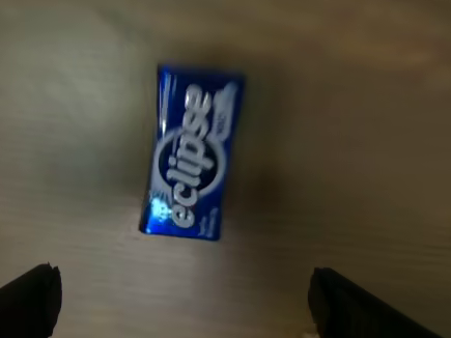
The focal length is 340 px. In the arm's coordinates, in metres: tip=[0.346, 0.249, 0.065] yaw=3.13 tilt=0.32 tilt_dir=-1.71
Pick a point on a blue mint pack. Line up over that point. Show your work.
Blue mint pack: at (193, 152)
Spot straight below the gripper: (185, 212)
Error right in the picture ~ 0.002 m
Error up in the picture ~ 0.027 m
Picture right, in the arm's axes = (cos(yaw), sin(yaw)) = (cos(3.13), sin(3.13)) = (-1.000, 0.012)
Picture up, in the arm's axes = (-sin(yaw), cos(yaw)) = (-0.012, -1.000)
Move = error right * picture right + error up * picture up = 0.002 * (-1.000, 0.012) + 0.027 * (-0.012, -1.000) = (-0.002, -0.027) m
New position = tip + move = (0.346, 0.249) + (-0.002, -0.027) = (0.344, 0.222) m
Length of the move = sqrt((-0.002)**2 + (-0.027)**2) = 0.027 m
Lined up before moving (within 0.02 m)? 0.027 >= 0.02, so no
